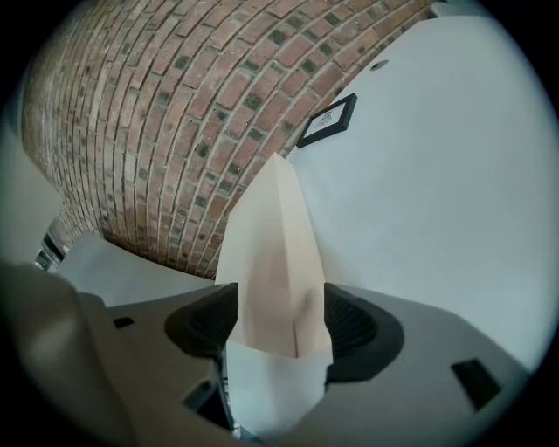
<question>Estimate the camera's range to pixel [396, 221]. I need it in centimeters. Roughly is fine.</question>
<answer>Approx. 10 cm</answer>
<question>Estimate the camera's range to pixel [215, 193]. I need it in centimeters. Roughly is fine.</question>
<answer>Approx. 43 cm</answer>
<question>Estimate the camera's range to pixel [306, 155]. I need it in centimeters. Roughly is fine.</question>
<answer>Approx. 29 cm</answer>
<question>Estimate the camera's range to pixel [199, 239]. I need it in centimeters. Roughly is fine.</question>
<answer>Approx. 55 cm</answer>
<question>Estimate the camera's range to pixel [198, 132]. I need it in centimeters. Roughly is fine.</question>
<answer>Approx. 30 cm</answer>
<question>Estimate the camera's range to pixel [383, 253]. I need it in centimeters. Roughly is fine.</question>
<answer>Approx. 11 cm</answer>
